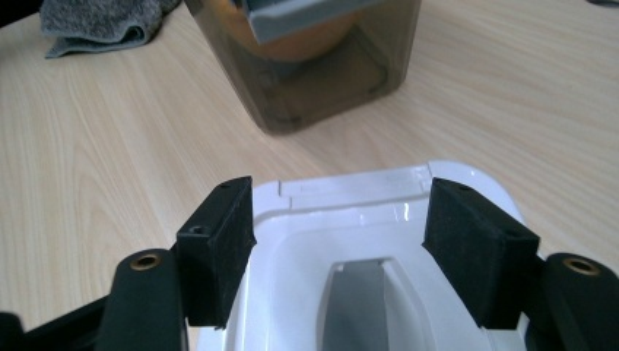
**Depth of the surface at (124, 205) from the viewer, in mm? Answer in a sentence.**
The estimated depth of the surface at (124, 205) from the camera is 229 millimeters.

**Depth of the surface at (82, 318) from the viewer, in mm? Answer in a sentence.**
The estimated depth of the surface at (82, 318) from the camera is 61 millimeters.

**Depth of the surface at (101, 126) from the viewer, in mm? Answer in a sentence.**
The estimated depth of the surface at (101, 126) from the camera is 289 millimeters.

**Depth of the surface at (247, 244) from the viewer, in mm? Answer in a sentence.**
The estimated depth of the surface at (247, 244) from the camera is 93 millimeters.

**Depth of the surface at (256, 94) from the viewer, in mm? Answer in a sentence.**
The estimated depth of the surface at (256, 94) from the camera is 201 millimeters.

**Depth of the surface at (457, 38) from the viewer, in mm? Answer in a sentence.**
The estimated depth of the surface at (457, 38) from the camera is 274 millimeters.

